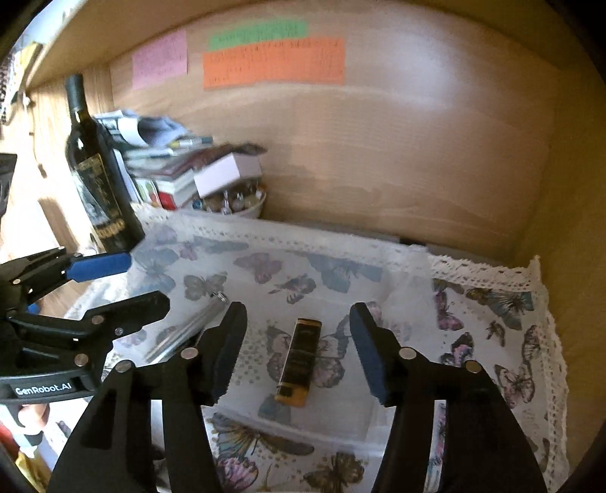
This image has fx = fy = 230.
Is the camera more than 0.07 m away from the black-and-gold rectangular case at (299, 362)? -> yes
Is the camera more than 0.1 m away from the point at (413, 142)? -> yes
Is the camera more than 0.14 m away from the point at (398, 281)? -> yes
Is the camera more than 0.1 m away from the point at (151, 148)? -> yes
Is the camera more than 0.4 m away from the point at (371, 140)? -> no
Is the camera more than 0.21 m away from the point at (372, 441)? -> no
